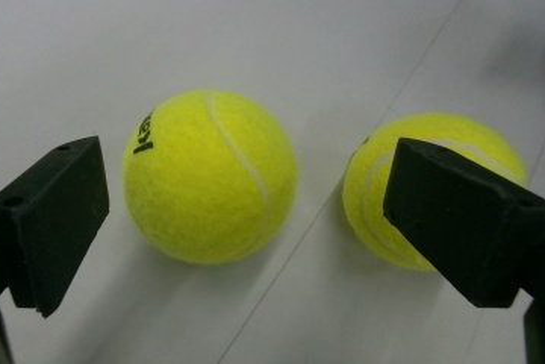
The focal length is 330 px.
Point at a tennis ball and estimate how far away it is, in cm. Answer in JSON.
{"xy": [211, 164], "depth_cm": 9.8}
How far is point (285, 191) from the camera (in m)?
0.114
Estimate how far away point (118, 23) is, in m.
0.190
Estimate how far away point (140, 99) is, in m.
0.174
